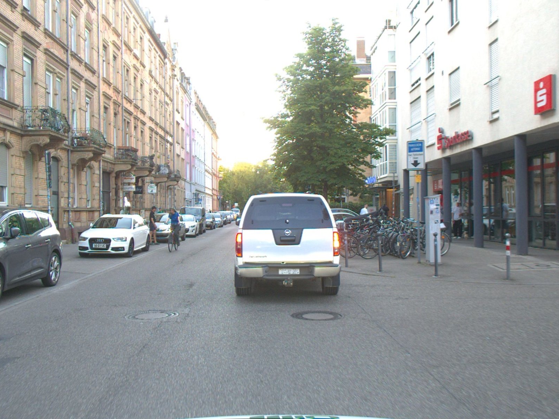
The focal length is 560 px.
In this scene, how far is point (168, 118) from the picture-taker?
182 ft

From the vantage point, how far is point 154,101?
48.5 meters

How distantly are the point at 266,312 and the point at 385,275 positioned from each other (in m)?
5.52

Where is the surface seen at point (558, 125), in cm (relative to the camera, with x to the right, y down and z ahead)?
(685, -197, 1403)

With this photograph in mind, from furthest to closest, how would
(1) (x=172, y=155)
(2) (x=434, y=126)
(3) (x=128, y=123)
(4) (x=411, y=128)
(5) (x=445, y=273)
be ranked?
(1) (x=172, y=155)
(3) (x=128, y=123)
(4) (x=411, y=128)
(2) (x=434, y=126)
(5) (x=445, y=273)

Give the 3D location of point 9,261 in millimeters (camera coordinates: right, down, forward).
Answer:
(-4739, 877, 9796)

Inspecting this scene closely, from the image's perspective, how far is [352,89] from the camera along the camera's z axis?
109 feet

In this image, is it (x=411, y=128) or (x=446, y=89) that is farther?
(x=411, y=128)

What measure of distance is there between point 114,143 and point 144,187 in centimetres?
957

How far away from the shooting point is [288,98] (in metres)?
37.7

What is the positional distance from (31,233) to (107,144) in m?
17.9

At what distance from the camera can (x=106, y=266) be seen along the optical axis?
1652cm

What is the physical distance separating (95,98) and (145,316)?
2526cm

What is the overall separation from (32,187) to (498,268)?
58.7 ft

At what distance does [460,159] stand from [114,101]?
21680mm

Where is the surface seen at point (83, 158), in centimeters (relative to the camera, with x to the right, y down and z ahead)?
(-952, -235, 2718)

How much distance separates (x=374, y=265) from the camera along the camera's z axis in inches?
611

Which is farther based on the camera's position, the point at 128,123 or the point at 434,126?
the point at 128,123

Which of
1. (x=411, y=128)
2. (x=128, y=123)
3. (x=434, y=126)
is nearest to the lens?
(x=434, y=126)

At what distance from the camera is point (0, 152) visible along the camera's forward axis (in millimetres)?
19501

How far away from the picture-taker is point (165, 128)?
53538mm

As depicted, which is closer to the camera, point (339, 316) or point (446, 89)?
point (339, 316)

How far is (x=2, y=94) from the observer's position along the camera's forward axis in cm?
2067
